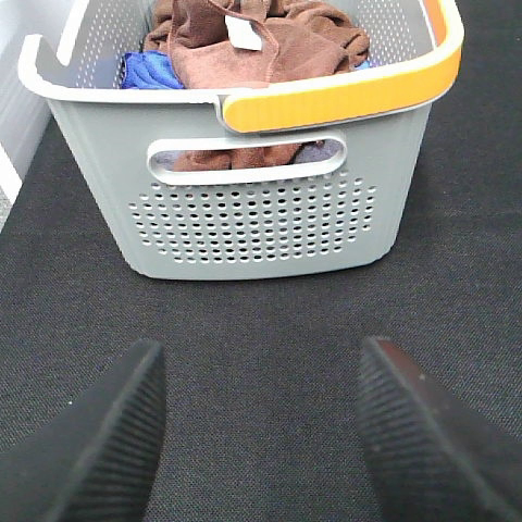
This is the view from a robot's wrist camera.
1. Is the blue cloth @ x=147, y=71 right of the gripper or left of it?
Left.
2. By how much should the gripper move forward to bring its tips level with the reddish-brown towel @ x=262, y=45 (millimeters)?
~396 mm.
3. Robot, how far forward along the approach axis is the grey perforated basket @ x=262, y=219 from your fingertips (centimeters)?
~25.2 cm.
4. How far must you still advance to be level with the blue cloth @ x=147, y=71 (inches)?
~16.6 in.
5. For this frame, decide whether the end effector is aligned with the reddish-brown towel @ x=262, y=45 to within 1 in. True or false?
False.
